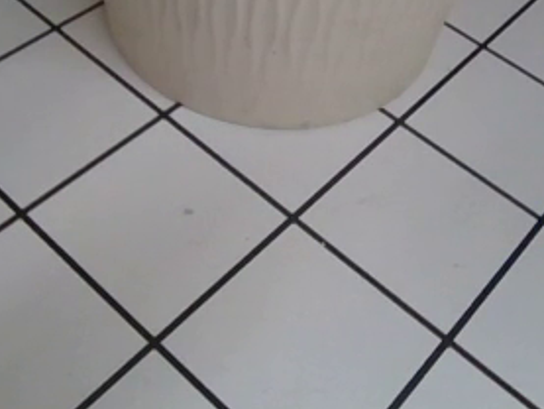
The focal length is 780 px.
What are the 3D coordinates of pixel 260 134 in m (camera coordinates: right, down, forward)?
(-0.007, -0.041, 0.451)

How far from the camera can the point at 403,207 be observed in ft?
1.415

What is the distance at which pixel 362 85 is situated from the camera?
1.469 feet

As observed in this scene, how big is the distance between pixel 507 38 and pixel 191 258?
0.277 m

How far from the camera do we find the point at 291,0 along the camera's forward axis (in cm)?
38.4

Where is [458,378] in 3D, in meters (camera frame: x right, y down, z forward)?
(0.088, 0.081, 0.377)

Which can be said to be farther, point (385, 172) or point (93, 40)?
point (93, 40)

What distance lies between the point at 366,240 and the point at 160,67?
15.5cm

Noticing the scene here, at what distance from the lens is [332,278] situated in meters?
0.401

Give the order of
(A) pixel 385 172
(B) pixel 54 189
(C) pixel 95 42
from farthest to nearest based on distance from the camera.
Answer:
1. (C) pixel 95 42
2. (A) pixel 385 172
3. (B) pixel 54 189

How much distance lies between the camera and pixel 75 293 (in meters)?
0.381

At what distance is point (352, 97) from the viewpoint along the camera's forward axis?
0.452 metres

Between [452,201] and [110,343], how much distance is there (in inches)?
7.86

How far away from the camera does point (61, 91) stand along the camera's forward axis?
1.488 ft

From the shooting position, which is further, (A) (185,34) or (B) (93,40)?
(B) (93,40)

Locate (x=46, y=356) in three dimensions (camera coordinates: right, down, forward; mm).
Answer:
(-102, 68, 361)

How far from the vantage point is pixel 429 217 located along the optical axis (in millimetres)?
430

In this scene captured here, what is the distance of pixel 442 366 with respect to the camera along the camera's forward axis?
380 mm

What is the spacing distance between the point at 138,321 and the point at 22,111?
0.489 feet

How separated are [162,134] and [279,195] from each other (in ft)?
0.253

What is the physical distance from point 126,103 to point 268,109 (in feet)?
0.274

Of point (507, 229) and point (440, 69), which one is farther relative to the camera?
point (440, 69)

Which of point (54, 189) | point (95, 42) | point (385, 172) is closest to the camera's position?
point (54, 189)
